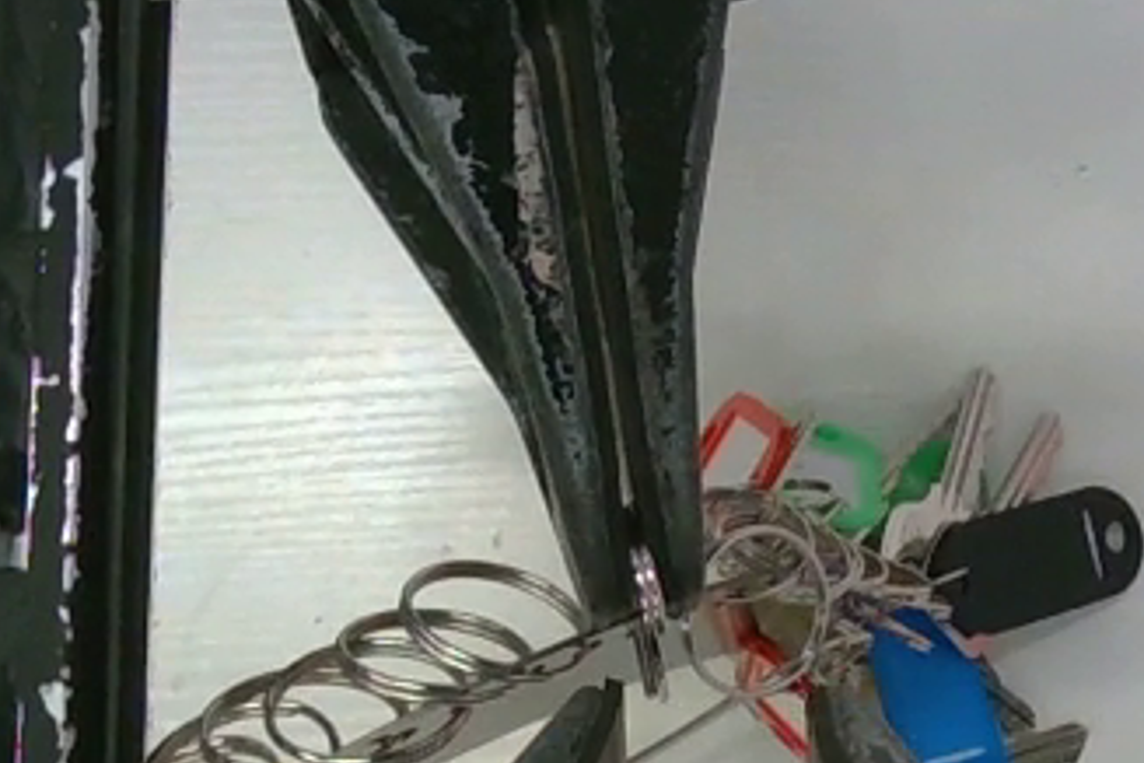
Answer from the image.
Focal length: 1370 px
Where would the blue tag at (932, 691) land, bottom or top, once the image is given a quarter-turn counterclockwise?
Answer:
Top
Which side of the frame should the arm head for if it wants to avoid the black tag at (1058, 554): left or right?
Answer:
Left
If the camera were level and pointing due north, would the black tag at (1058, 554) be toward the west or east?
Answer:
East
